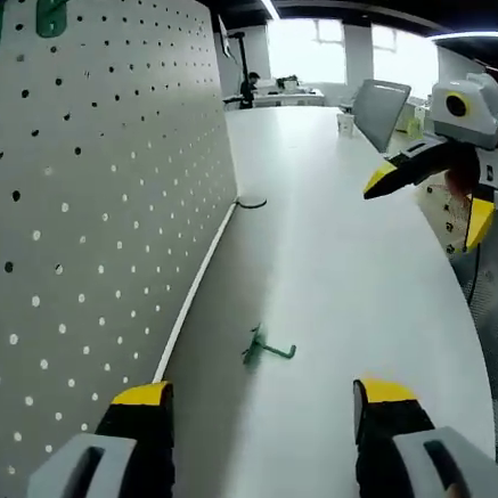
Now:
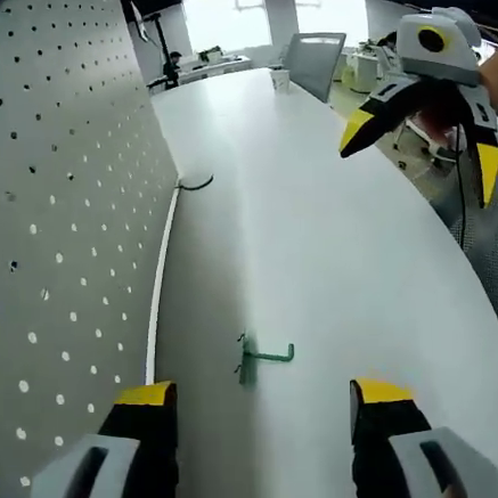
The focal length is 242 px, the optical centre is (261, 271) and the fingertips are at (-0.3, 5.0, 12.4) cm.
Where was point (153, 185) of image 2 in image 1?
[214, 194]
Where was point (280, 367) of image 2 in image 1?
[282, 361]
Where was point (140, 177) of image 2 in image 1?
[206, 185]
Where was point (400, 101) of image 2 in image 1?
[425, 159]
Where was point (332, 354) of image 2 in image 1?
[331, 361]
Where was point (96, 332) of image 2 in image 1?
[131, 312]
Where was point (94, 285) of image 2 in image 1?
[140, 275]
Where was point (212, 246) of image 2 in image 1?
[252, 258]
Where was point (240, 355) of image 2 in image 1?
[250, 342]
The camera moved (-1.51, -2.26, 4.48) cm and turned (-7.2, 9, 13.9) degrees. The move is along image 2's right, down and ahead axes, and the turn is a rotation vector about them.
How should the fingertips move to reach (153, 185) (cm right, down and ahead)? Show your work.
Same point in image 1: (214, 194)
Lens distortion: too large to triangulate
Estimated depth ≈ 25.9 cm
Right of the camera ≈ -13.2 cm
Down from the camera ≈ -10.5 cm
From the fingertips = (right, down, depth) − fingertips = (-13.2, -10.5, 25.9) − (-0.3, 5.0, 12.4) = (-12.9, -15.5, 13.5) cm
If I closed now, would that point be between the fingertips? no
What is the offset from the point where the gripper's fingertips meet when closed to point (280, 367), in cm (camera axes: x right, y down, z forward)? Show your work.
Same point in image 1: (282, 361)
Lens distortion: small
With the camera's turn undone = (282, 361) rotated by (7.2, -9, -13.9) degrees = (261, 325)
Disparity in y = 325 − 367 = -42 px
Pixels from centre = 325 − 271 = 54 px
Depth = (focal length × move down − pixels from centre × move ahead) / disparity = (242 × (-2.26) − 54 × 4.48) / (-42) = (-546.92 − 241.92) / (-42) = -788.84 / (-42) = 18.8 cm
Right of the camera ≈ 1.6 cm
Down from the camera ≈ 7.9 cm
From the fingertips = (right, down, depth) − fingertips = (1.6, 7.9, 18.8) − (-0.3, 5.0, 12.4) = (1.9, 2.9, 6.4) cm
If I closed now, would that point be between the fingertips? no
